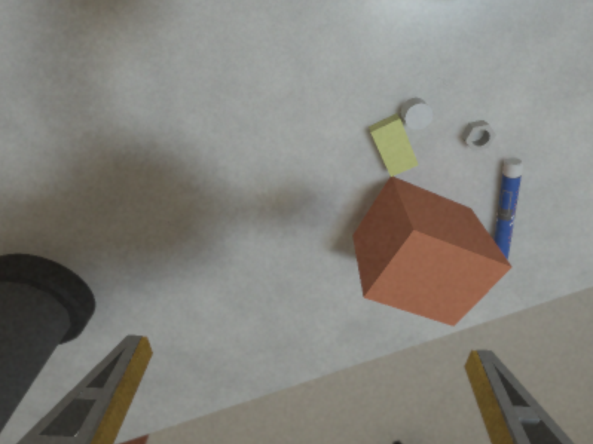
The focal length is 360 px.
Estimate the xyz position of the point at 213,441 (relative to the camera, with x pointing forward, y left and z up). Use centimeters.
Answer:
(190.4, 41.1, -108.7)

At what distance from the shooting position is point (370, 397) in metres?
1.652

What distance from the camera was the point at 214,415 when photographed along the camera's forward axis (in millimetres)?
1755

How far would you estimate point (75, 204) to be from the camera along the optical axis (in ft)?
0.864

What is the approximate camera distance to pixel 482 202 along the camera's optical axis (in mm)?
255

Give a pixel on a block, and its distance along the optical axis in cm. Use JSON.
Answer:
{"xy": [425, 254], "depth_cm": 20.3}

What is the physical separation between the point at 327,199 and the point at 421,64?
0.346ft

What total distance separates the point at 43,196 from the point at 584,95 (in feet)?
1.182

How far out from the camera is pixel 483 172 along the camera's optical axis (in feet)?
0.789

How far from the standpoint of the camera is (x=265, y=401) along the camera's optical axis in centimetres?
168.4

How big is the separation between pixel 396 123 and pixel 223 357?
0.277 metres

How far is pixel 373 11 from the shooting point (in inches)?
7.29

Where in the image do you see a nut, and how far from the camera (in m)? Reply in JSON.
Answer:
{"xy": [483, 140], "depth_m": 0.222}

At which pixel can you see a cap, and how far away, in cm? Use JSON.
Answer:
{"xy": [416, 113], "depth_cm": 20.6}

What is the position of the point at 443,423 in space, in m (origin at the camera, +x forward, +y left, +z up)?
(1.779, -0.706, -0.958)

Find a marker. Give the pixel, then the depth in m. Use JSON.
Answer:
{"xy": [507, 204], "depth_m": 0.242}

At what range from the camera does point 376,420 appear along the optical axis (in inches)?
69.67
